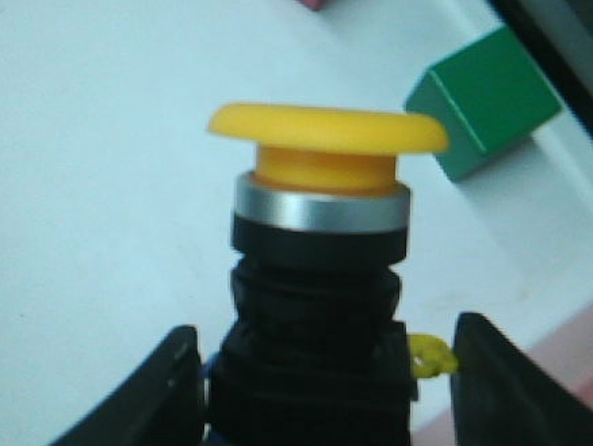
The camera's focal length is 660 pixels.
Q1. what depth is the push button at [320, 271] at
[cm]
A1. The depth is 9.5 cm.

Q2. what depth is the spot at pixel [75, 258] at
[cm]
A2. The depth is 32.3 cm.

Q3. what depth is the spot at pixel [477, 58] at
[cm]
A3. The depth is 30.8 cm.

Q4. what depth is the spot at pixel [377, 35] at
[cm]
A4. The depth is 36.0 cm.

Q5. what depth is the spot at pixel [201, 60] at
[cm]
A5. The depth is 34.8 cm.

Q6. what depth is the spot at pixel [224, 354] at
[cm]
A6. The depth is 10.1 cm.

